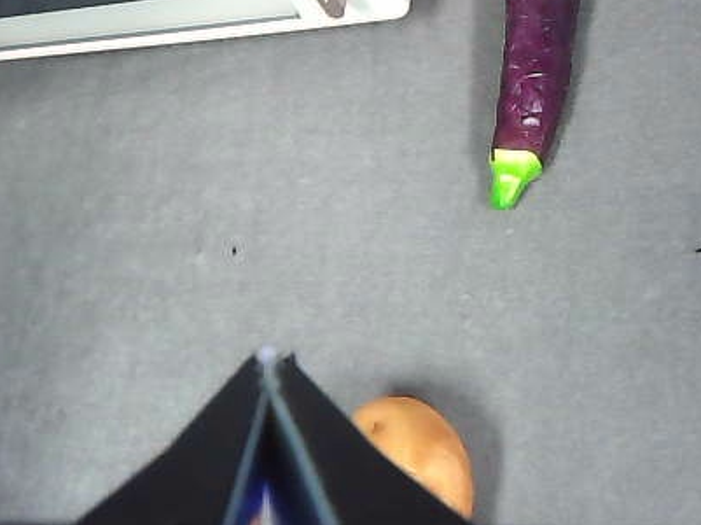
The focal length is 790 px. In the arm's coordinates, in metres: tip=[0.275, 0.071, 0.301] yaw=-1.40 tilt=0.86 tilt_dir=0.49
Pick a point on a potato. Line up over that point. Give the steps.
Potato: pixel (420, 450)
Where the gripper would land: (478, 512)
Error right in the image ≈ -0.016 m
Error up in the image ≈ 0.022 m
Image right, in the arm's axes = (cos(yaw), sin(yaw)) = (cos(-1.40), sin(-1.40)) = (0.170, -0.985)
Image up, in the arm's axes = (-sin(yaw), cos(yaw)) = (0.985, 0.170)
Move = error right × image right + error up × image up = -0.016 × (0.170, -0.985) + 0.022 × (0.985, 0.170) = (0.019, 0.019) m
Target = tip + move = (0.275, 0.071) + (0.019, 0.019) = (0.294, 0.090) m
Distance to move = √(0.019² + 0.019²) = 0.027 m
Lined up already (within 0.02 m)? 0.027 ≥ 0.02, so no
